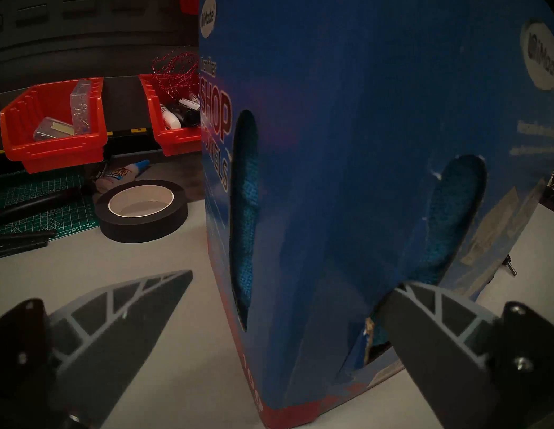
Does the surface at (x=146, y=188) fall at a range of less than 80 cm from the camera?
yes

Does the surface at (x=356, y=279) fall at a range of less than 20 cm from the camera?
yes

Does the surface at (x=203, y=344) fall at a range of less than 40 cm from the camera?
yes

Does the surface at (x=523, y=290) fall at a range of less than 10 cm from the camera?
no

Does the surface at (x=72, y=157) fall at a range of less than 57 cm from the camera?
yes

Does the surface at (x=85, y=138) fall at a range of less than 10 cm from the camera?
no

